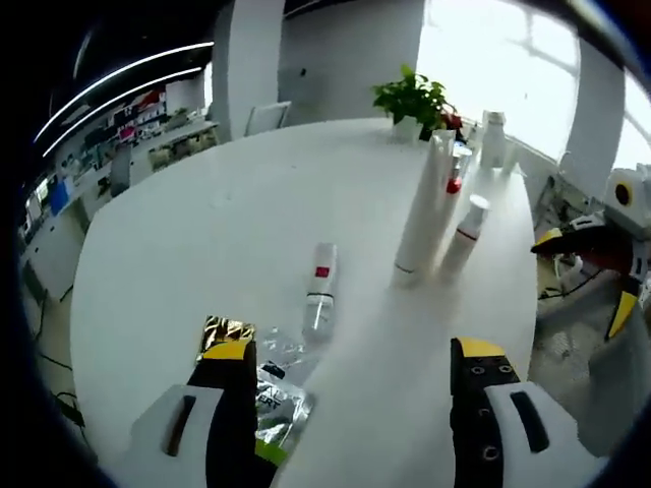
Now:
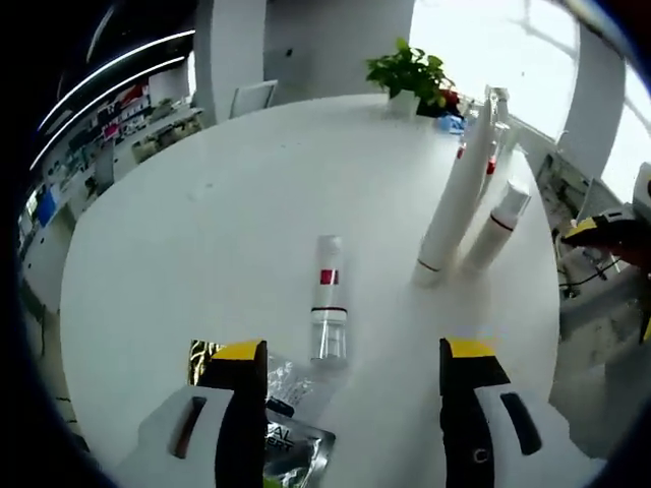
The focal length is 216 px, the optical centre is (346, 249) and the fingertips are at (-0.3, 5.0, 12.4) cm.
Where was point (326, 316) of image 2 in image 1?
[321, 299]
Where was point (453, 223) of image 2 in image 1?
[418, 232]
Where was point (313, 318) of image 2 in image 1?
[309, 301]
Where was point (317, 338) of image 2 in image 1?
[312, 313]
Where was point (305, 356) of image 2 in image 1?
[299, 330]
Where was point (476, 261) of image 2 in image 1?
[449, 267]
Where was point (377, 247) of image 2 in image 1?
[366, 255]
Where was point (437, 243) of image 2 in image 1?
[409, 249]
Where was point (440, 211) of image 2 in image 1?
[410, 223]
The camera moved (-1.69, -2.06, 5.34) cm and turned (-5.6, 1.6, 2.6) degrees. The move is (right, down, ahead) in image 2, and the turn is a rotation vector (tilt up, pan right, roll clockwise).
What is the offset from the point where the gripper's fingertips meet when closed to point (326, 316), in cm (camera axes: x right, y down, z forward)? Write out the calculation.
In image 1: (321, 299)
Lens distortion: small
Corrected for the turn = (321, 299) rotated by (5.6, -1.6, -2.6) degrees = (317, 279)
Shift in y = 279 − 316 = -37 px
Pixels from centre = 279 − 249 = 30 px
Depth = (focal length × move down − pixels from centre × move ahead) ÷ shift = (216 × (-2.06) − 30 × 5.34) ÷ (-37) = (-444.96 − 160.2) ÷ (-37) = -605.16 ÷ (-37) = 16.4 cm
Right of the camera ≈ -1.6 cm
Down from the camera ≈ 5.3 cm
From the fingertips = (right, down, depth) − fingertips = (-1.6, 5.3, 16.4) − (-0.3, 5.0, 12.4) = (-1.3, 0.3, 4.0) cm
Between the fingers? no
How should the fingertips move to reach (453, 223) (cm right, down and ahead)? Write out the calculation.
In image 1: (418, 232)
Lens distortion: too large to triangulate
Depth by eye ≈ 14.4 cm
Right of the camera ≈ 7.8 cm
Down from the camera ≈ -1.9 cm
From the fingertips = (right, down, depth) − fingertips = (7.8, -1.9, 14.4) − (-0.3, 5.0, 12.4) = (8.1, -6.9, 2.0) cm
Between the fingers? no
